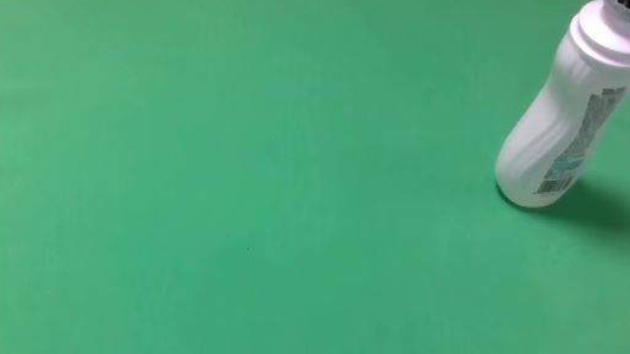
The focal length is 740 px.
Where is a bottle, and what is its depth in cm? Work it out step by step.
Position in the image: (572, 108)
Opposite edges: (553, 61), (620, 104)
Size in the image = sqrt((620 - 553)**2 + (104 - 61)**2) = 80 px
True size ~ 3.7 cm
Depth = focal length * true size / size in the image = 740 * 3.7 / 80 = 34.2 cm
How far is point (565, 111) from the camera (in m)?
0.371
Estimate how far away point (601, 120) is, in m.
0.368
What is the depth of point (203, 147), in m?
0.440
